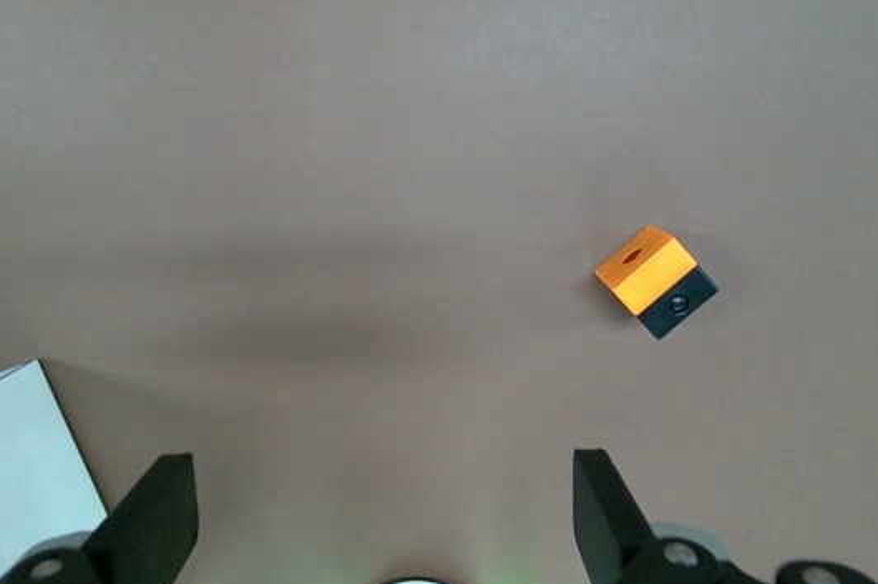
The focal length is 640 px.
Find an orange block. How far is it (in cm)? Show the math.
Position in the image: (649, 261)
Edge pixels: (615, 294), (676, 241)
Size in the image = √((676 - 615)² + (294 - 241)²) = 81 px
Physical size ≈ 7.1 cm
Distance = focal length × physical size / size in the image = 640 × 7.1 / 81 = 56.1 cm
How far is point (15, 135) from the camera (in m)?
0.636
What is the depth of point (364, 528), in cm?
69.8
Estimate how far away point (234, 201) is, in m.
0.641
